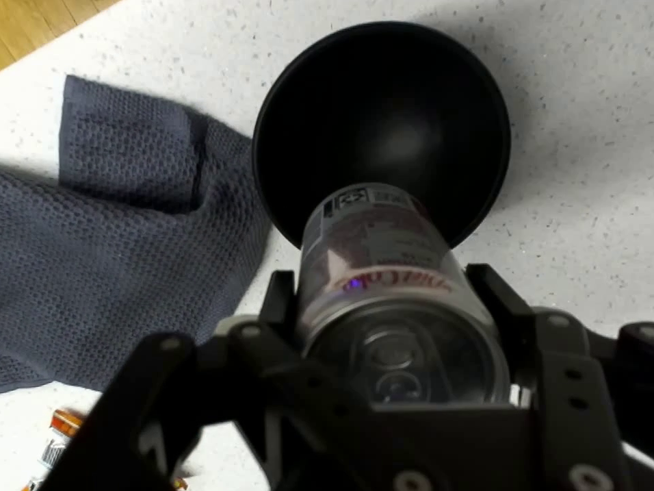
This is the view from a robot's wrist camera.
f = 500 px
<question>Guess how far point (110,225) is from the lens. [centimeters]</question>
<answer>27.4 cm.</answer>
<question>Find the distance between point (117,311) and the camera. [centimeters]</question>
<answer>32.6 cm.</answer>
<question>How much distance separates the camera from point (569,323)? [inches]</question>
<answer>5.1 in.</answer>
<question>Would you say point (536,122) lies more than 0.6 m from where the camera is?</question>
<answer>Nope.</answer>
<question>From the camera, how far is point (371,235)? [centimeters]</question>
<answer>14.5 cm.</answer>
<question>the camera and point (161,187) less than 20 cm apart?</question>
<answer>Nope.</answer>
